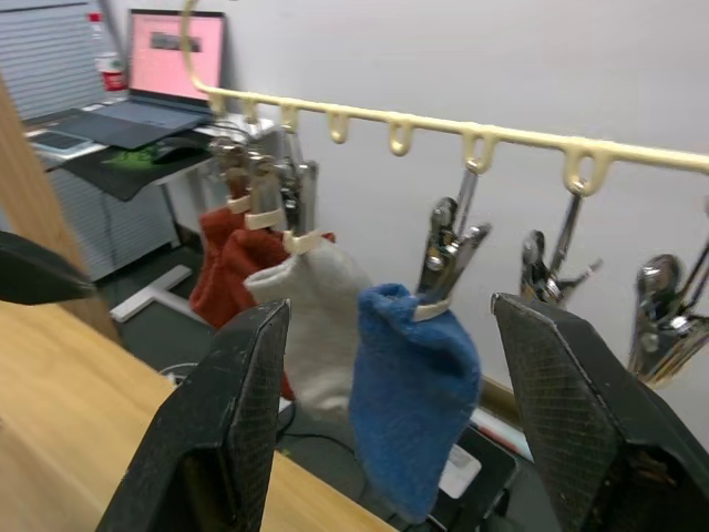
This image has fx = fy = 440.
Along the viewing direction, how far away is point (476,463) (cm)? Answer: About 100.5 cm.
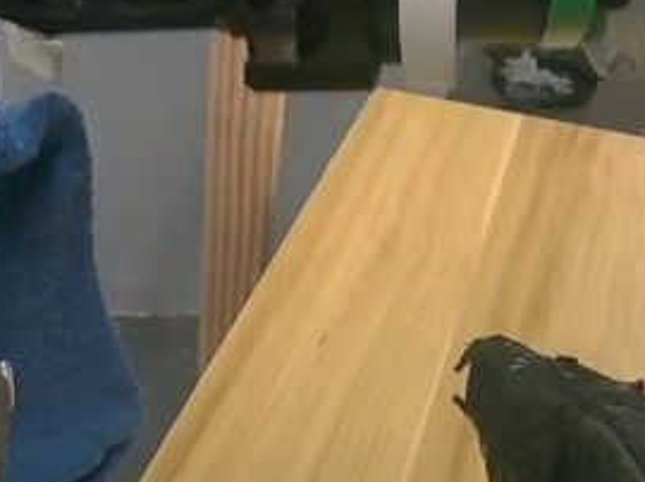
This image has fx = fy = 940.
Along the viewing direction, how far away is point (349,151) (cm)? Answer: About 59.0 cm.
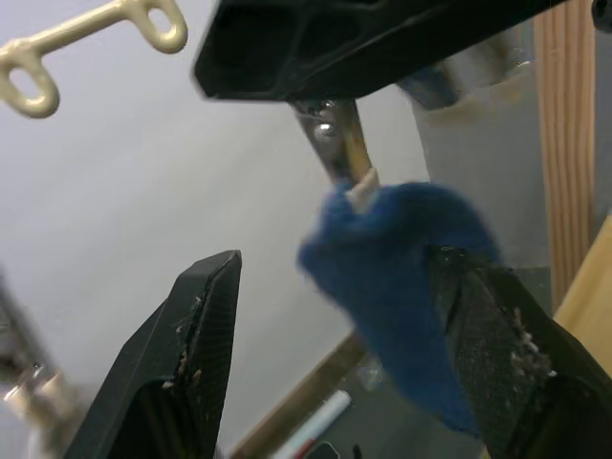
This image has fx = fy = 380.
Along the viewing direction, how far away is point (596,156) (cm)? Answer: About 43.1 cm.
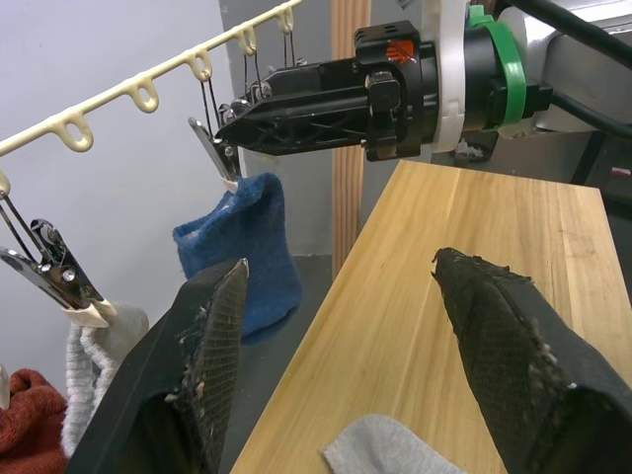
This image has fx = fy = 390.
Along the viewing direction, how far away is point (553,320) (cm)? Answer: About 6.7 cm.
